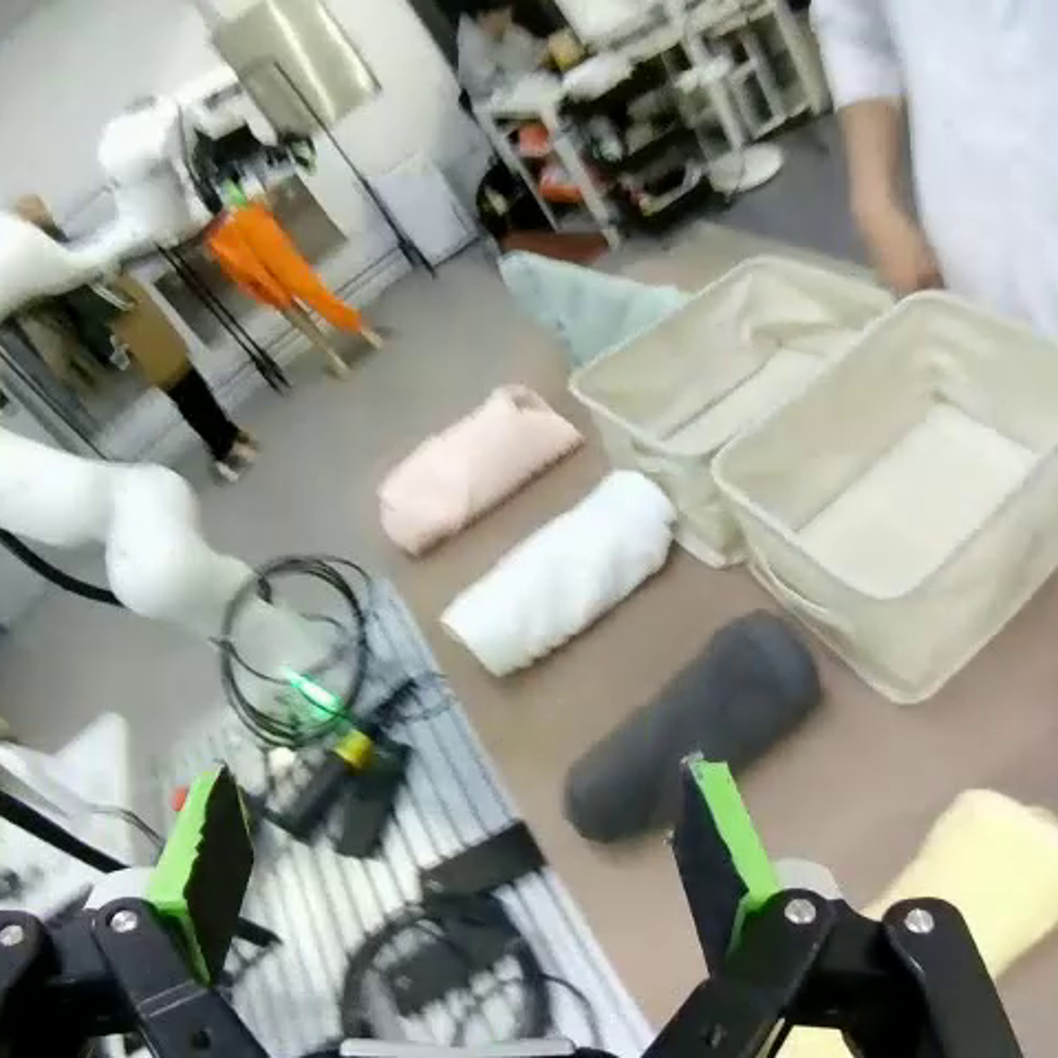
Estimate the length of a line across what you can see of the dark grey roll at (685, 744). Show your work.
Physical size ≈ 21.2 cm
Edges: (585, 836), (800, 639)
Size in pixels = √((800 − 585)² + (836 − 639)²) = 292 px
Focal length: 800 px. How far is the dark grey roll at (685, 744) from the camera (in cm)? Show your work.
Distance = focal length × physical size / size in pixels = 800 × 21.2 / 292 = 58.1 cm
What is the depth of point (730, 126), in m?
2.961
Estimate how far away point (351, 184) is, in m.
4.090
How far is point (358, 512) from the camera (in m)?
2.933
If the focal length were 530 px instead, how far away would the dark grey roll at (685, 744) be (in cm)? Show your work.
Distance = focal length × physical size / size in pixels = 530 × 21.2 / 292 = 38.5 cm
